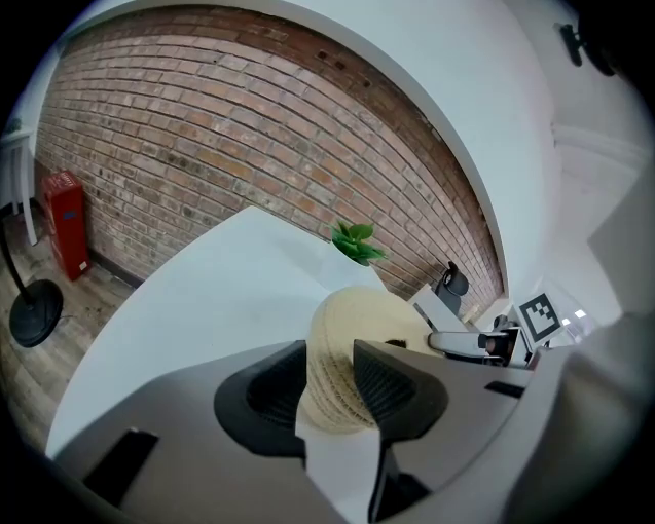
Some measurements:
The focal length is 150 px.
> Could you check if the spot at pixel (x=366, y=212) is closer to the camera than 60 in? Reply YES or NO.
YES.
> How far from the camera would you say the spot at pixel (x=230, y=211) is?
About 21.5 in.
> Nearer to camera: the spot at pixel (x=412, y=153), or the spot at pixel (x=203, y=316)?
The spot at pixel (x=203, y=316).
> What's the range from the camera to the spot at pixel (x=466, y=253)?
About 36.0 in.
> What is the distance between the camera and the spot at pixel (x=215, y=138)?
About 15.7 in.
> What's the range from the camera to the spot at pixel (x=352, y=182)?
About 22.7 in.
